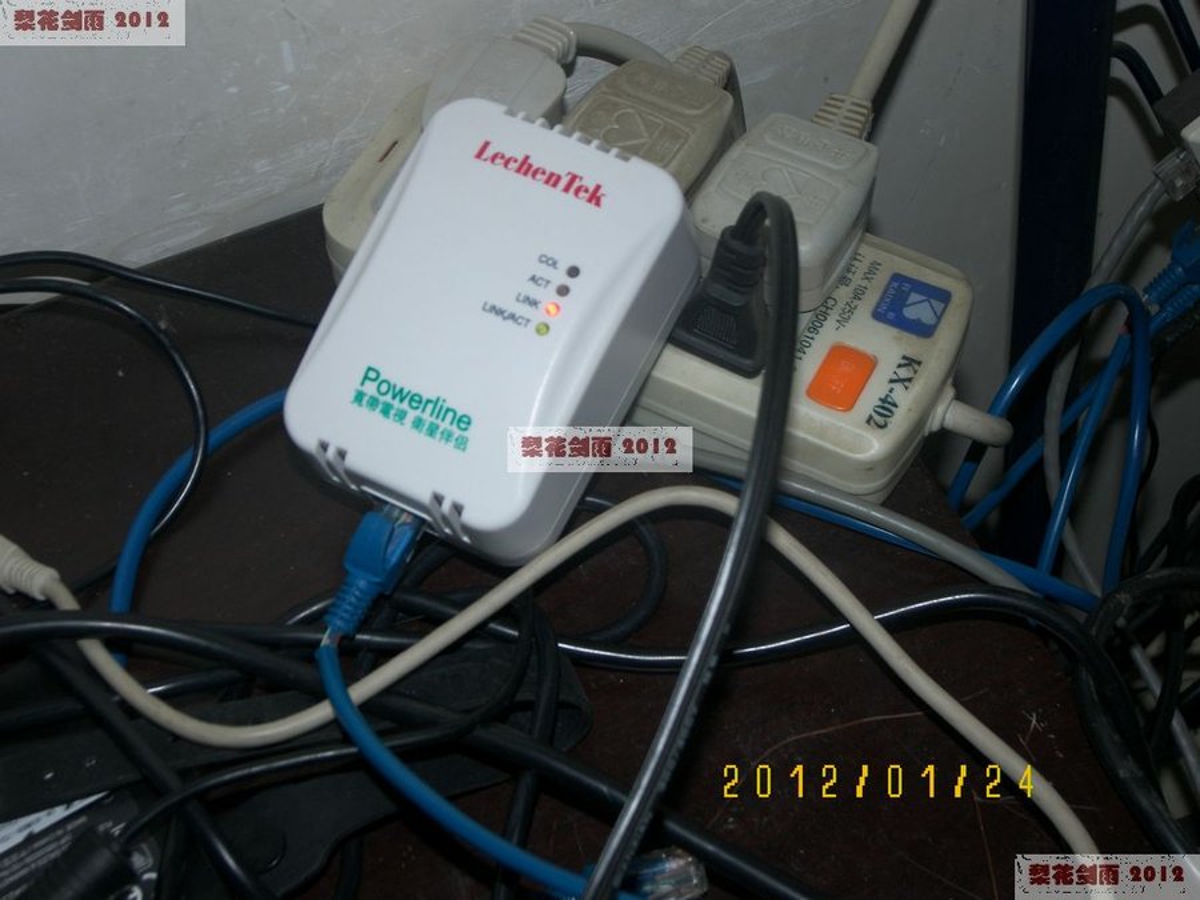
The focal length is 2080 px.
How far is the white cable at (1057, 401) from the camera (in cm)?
67.7
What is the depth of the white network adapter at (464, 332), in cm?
50.5
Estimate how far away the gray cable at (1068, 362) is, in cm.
67.7
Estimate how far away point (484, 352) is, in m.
0.490
